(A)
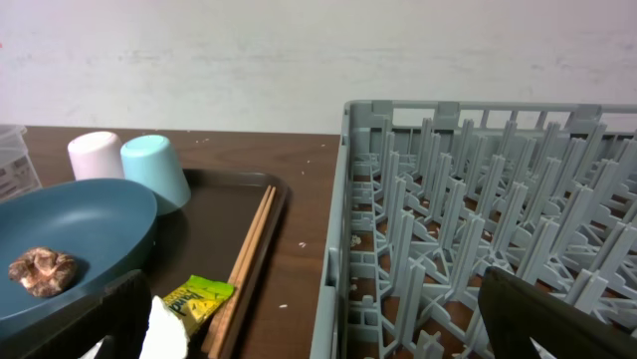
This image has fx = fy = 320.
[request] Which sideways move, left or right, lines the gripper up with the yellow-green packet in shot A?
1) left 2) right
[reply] 1
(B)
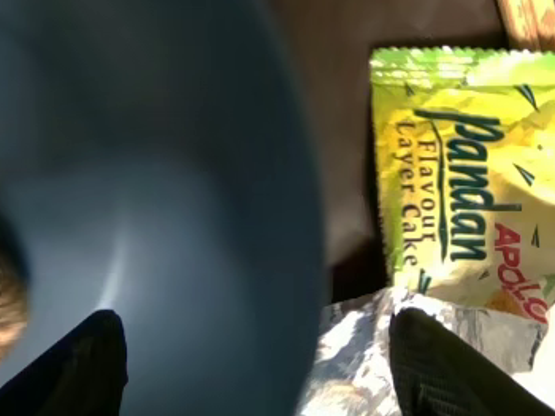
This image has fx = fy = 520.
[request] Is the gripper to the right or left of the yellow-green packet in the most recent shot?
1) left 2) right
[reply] 1
